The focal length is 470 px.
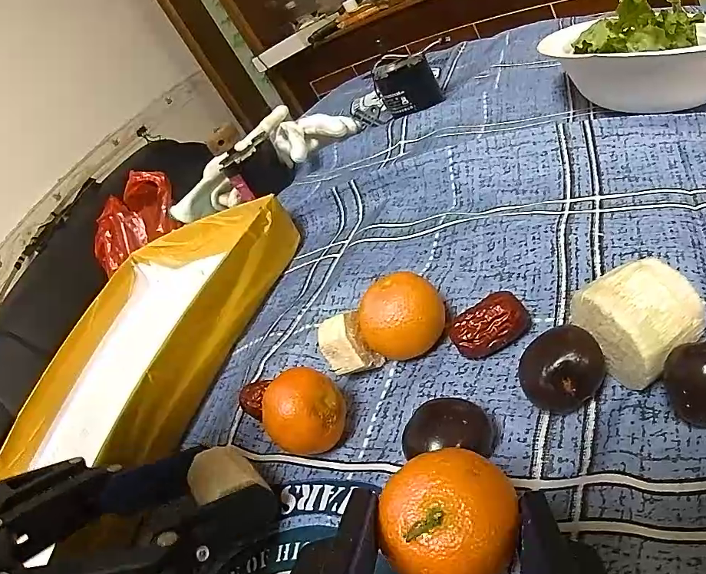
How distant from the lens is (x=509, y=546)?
88mm

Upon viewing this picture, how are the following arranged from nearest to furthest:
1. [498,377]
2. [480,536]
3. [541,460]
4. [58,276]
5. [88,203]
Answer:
[480,536]
[541,460]
[498,377]
[58,276]
[88,203]

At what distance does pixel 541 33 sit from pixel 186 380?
52.3 cm

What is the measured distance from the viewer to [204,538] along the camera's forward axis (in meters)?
0.13

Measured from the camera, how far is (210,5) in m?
1.47

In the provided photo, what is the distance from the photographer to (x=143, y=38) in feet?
5.15

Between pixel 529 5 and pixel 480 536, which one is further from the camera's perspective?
pixel 529 5

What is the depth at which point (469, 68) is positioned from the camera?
49.1cm

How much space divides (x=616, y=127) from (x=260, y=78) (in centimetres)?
165.5

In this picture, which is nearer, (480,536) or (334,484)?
(480,536)

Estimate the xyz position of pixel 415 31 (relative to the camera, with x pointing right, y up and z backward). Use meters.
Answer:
(0.129, 0.685, -1.114)

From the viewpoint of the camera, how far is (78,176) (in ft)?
4.53

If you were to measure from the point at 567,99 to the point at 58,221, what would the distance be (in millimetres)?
1445

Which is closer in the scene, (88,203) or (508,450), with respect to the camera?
(508,450)

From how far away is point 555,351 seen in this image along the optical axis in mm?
132

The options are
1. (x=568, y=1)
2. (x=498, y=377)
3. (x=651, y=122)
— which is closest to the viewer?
(x=498, y=377)

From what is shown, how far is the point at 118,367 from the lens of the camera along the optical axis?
0.37 meters

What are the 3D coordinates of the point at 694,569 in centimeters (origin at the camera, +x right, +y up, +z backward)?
(8.3, -6.7, -7.7)

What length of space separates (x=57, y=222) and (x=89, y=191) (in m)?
0.14

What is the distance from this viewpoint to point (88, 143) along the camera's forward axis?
1.41m

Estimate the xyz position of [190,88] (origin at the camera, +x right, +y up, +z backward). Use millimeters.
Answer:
(-682, 823, -1728)

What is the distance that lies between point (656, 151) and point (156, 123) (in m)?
1.77

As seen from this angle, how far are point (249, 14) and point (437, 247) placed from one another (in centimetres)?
148.2
